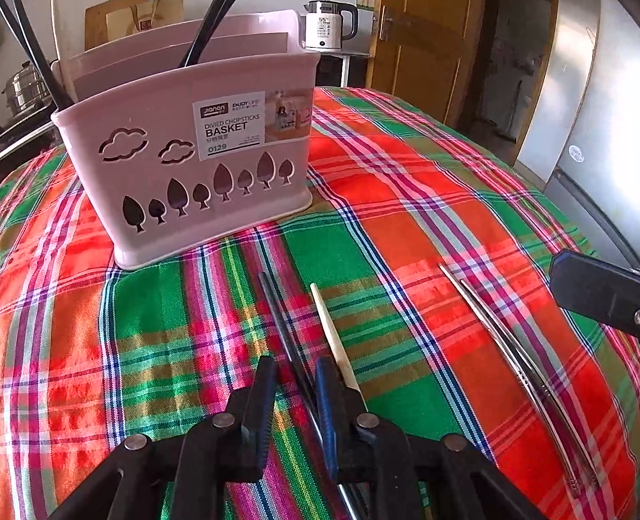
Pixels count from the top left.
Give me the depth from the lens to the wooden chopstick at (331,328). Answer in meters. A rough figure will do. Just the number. 0.13
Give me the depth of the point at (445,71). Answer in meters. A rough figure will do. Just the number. 1.25
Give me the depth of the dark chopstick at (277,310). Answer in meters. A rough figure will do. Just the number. 0.14
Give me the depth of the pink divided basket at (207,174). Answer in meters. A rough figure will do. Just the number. 0.15
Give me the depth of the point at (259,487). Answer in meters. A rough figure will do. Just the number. 0.09
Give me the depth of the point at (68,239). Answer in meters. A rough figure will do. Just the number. 0.16
